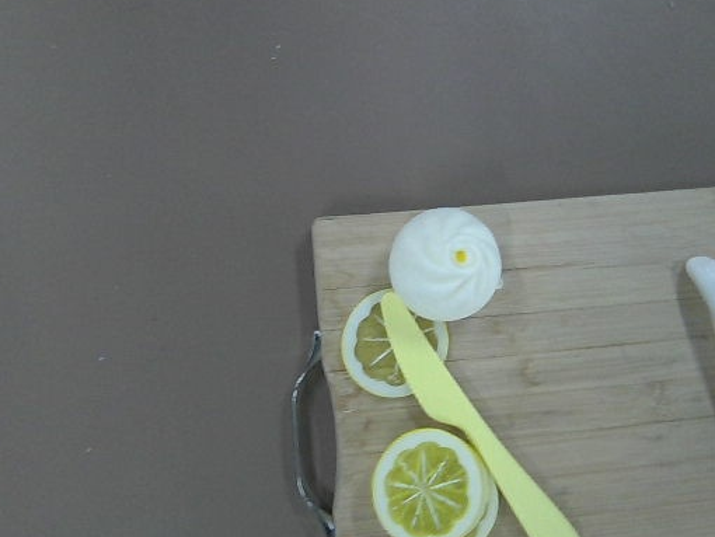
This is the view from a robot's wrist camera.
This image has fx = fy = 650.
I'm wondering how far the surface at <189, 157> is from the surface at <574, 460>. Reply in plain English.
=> Roughly 27.5 centimetres in a straight line.
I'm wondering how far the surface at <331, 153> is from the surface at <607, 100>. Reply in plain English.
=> Roughly 17.5 centimetres in a straight line.
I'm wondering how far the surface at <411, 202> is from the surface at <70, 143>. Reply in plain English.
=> Roughly 19.8 centimetres in a straight line.
